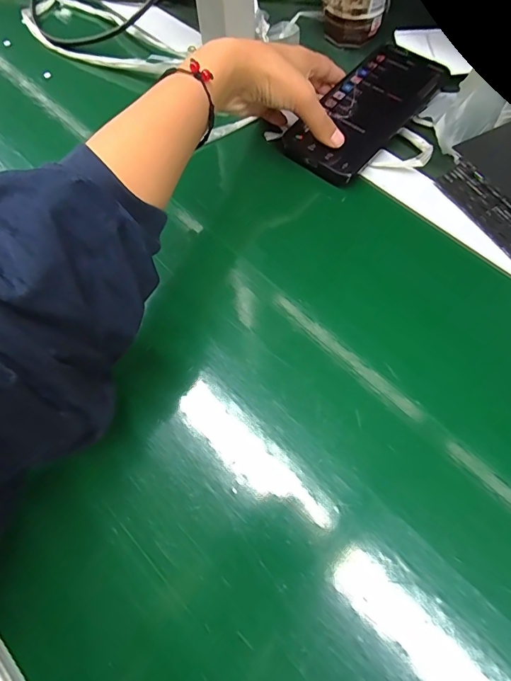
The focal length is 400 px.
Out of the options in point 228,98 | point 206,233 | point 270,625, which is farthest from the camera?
point 206,233

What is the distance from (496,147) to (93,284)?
0.341 m

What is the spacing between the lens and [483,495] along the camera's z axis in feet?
0.808

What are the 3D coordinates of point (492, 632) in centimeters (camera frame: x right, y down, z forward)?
(12.9, 15.9, 21.9)

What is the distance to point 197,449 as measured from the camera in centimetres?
26.2

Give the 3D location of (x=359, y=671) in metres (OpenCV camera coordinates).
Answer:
(0.055, 0.176, 0.214)

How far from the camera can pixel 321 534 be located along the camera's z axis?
0.240 meters

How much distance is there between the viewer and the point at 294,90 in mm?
296

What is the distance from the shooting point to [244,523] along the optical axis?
244 mm

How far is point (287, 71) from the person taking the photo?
290 mm

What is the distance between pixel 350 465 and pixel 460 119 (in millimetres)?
301

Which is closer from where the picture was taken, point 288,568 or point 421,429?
point 288,568

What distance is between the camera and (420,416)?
266 mm

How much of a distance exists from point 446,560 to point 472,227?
0.242m

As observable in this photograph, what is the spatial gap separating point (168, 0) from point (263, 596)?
58.1 centimetres

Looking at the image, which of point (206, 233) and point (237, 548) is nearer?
point (237, 548)

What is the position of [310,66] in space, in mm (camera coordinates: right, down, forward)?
(43, -217, 319)

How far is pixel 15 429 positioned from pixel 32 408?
0.036 feet

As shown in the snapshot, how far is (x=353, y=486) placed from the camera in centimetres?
25.1

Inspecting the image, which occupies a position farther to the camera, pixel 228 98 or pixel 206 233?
pixel 206 233

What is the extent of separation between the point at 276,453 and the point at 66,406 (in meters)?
0.130

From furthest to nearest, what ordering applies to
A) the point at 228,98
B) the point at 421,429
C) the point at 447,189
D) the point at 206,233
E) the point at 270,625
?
the point at 206,233, the point at 447,189, the point at 228,98, the point at 421,429, the point at 270,625

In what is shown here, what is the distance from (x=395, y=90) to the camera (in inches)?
14.35
